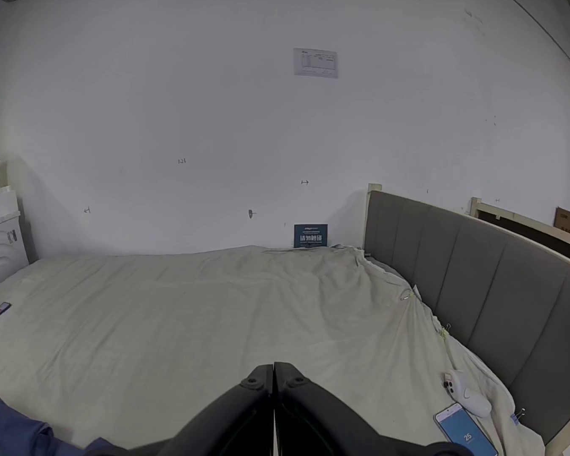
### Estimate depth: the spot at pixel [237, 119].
1096 mm

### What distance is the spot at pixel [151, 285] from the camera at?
777 mm

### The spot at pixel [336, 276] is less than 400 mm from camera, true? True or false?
false

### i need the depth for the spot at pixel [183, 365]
428 mm

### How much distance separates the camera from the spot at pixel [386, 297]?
677 mm

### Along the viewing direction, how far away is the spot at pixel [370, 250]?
1066 mm

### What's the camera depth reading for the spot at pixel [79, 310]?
561 mm

